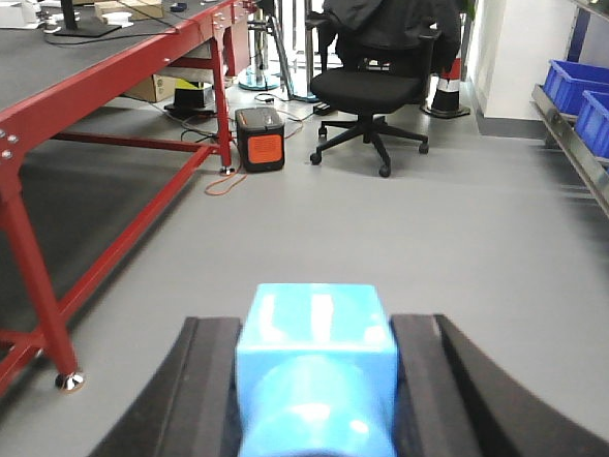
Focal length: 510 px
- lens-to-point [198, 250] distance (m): 2.0
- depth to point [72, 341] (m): 1.6
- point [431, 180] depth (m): 2.5
